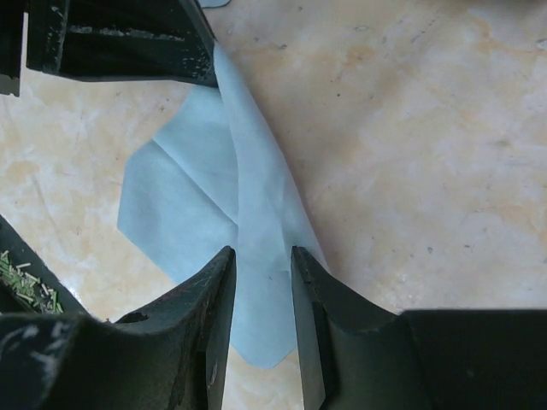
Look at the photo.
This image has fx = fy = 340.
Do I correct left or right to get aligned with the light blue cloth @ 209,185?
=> Left
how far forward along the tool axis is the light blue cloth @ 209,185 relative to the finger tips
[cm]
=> 4.7 centimeters
